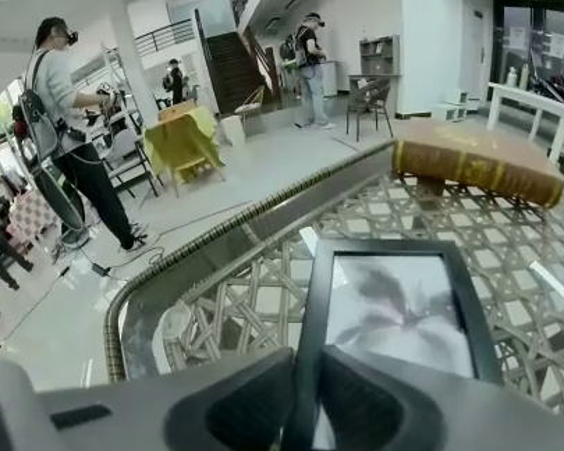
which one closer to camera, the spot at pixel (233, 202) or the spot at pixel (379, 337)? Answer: spot at pixel (379, 337)
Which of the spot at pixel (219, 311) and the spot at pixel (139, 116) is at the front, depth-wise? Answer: spot at pixel (219, 311)
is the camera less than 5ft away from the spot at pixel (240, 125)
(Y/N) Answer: N
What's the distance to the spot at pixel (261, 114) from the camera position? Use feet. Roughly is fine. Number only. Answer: 11
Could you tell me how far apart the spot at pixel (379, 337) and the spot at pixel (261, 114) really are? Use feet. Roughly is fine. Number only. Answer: 12
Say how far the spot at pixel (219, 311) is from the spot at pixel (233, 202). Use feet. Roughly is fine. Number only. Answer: 5
